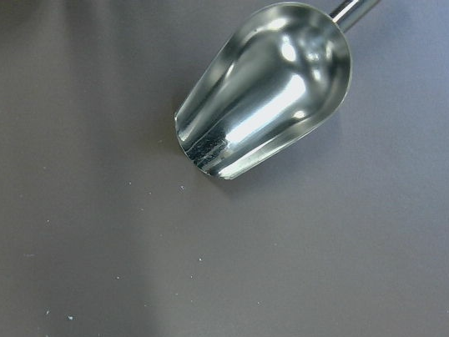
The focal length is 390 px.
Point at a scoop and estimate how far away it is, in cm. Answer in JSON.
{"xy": [265, 88], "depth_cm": 30.4}
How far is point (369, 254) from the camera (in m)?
0.332
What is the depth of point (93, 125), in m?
0.325
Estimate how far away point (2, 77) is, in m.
0.323
